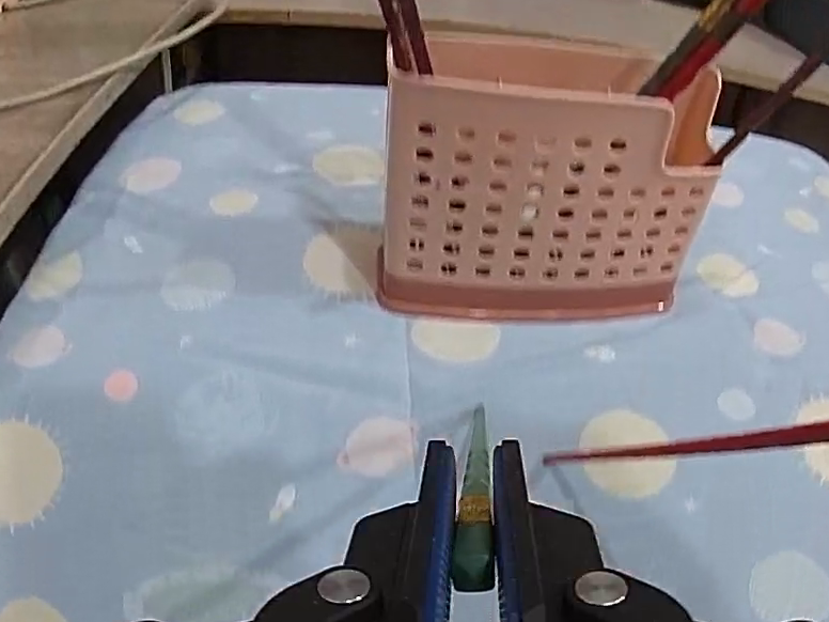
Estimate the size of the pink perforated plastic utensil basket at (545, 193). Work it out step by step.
Actual size: about 16.1 cm
Edges: (544, 319), (558, 40)
Apparent size = sqrt((558 - 544)^2 + (319 - 40)^2) = 279 px
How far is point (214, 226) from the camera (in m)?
0.41
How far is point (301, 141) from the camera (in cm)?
50.1
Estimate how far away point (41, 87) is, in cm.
41.5
